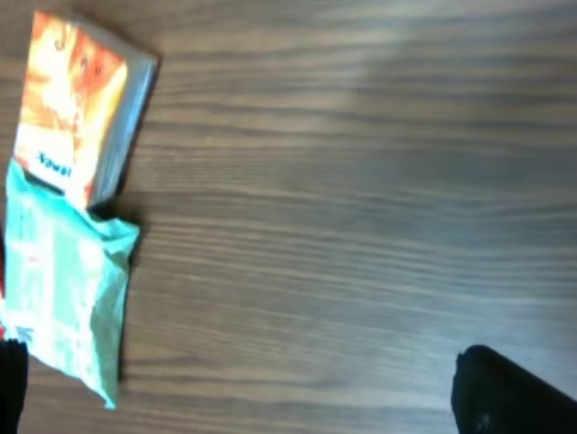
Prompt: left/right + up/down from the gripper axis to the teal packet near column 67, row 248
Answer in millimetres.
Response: 85 mm left, then 74 mm down.

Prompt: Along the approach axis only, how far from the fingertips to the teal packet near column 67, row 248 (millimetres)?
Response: 153 mm.

